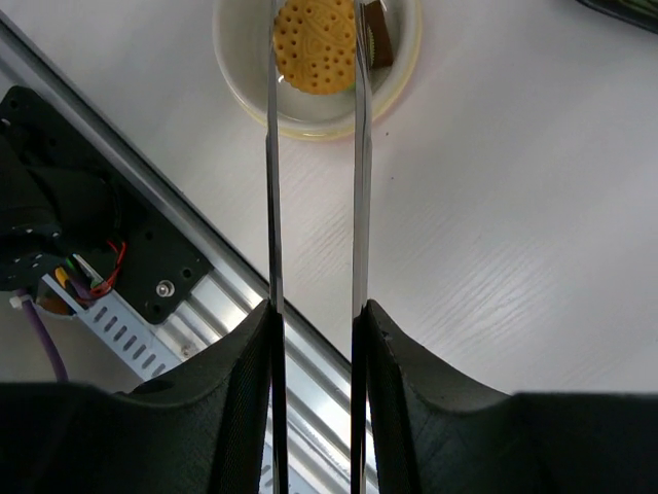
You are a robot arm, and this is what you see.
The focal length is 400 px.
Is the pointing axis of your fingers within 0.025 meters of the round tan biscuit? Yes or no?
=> no
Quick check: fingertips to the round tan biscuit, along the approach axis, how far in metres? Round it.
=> roughly 0.12 meters
